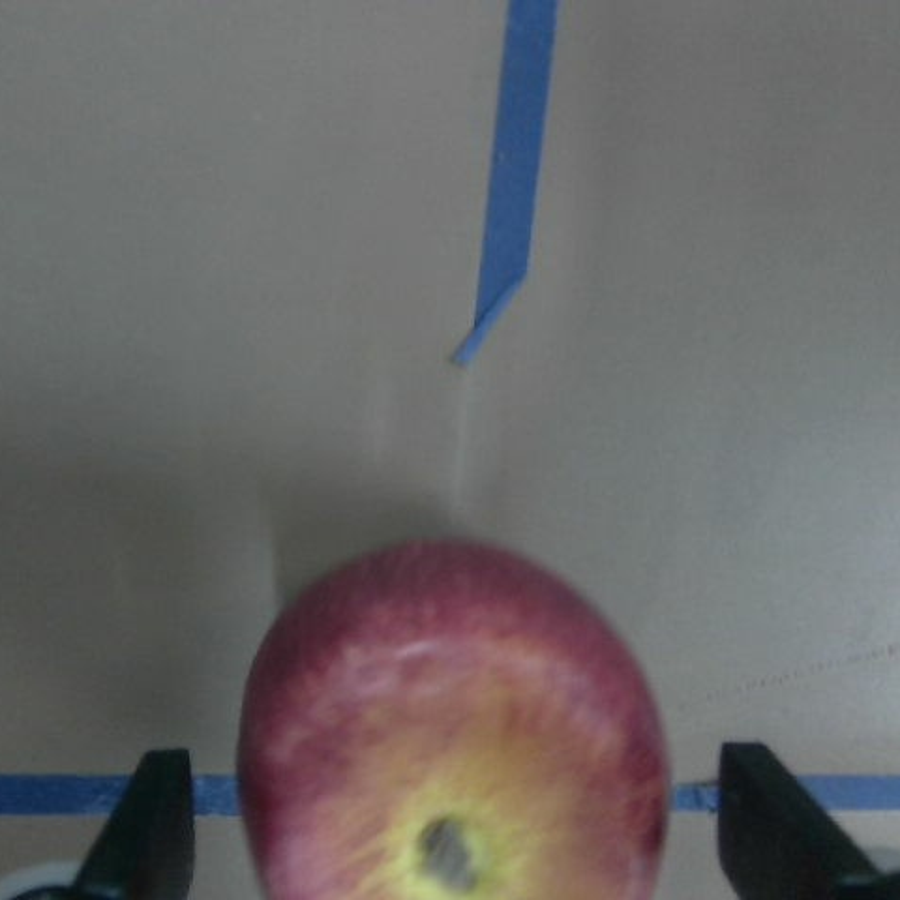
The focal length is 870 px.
From the tips of the fingers, how far is it to the red apple?
It measures 38mm.
